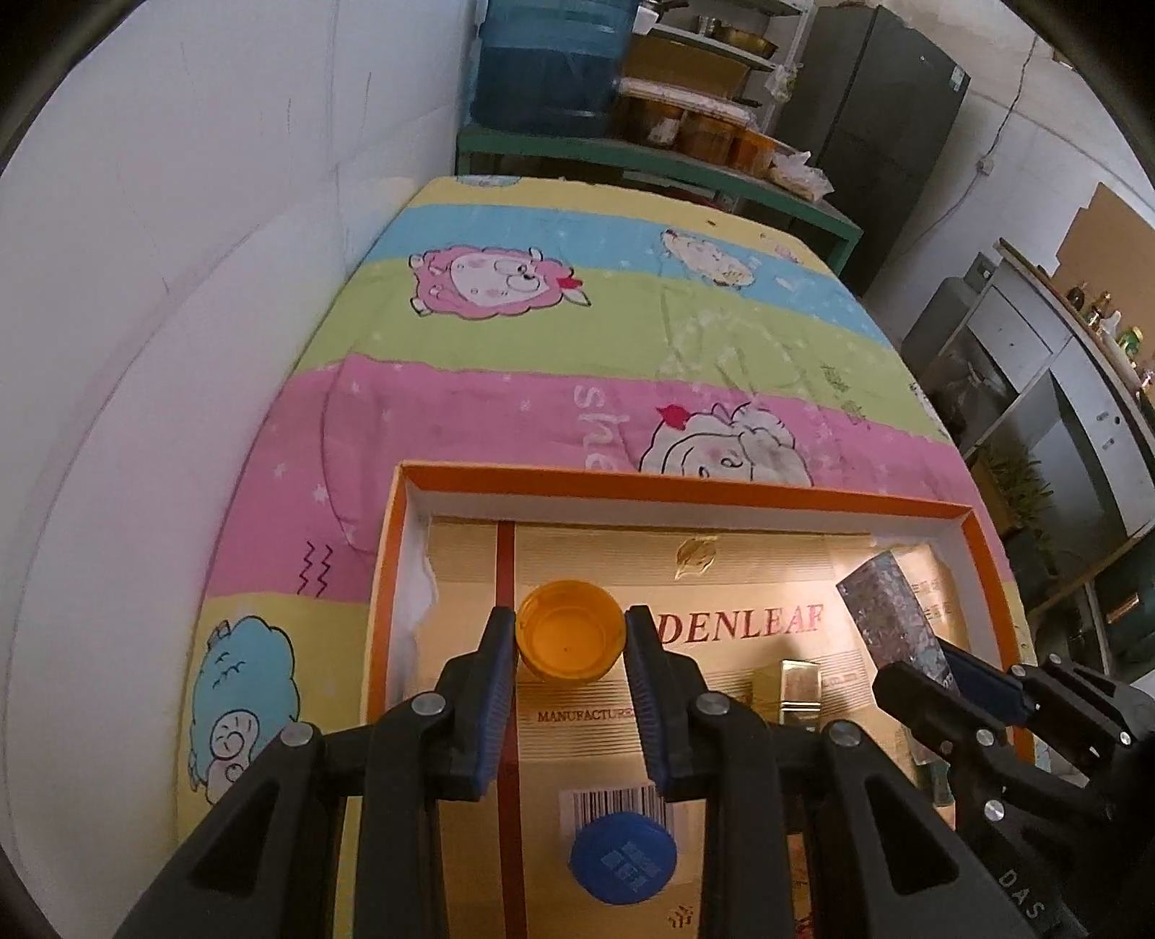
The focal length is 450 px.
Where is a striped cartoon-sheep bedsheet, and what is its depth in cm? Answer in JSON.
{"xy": [541, 317], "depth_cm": 24.9}
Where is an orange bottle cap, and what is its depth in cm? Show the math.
Pixel: (571, 641)
Endpoints: (571, 578), (571, 683)
Apparent span = 683 − 578 = 105 px
Real span ≈ 3.0 cm
Depth = focal length × real span / apparent span = 450 × 3.0 / 105 = 12.9 cm
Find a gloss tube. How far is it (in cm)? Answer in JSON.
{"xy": [799, 693], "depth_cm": 12.2}
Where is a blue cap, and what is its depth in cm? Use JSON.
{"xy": [624, 867], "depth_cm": 9.2}
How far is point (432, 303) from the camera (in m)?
0.243
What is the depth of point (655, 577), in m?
0.164
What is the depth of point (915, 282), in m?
1.399
